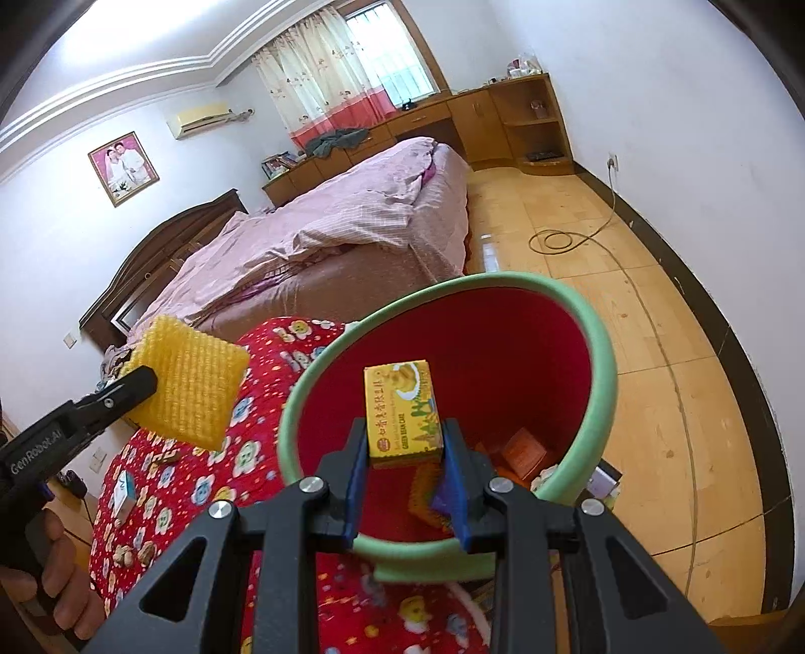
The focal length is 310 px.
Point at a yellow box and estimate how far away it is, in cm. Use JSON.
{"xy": [402, 410], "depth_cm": 11.3}
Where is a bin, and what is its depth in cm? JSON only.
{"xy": [598, 362], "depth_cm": 14.1}
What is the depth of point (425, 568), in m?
0.13
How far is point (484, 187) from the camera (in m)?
2.14
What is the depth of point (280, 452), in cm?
20.7
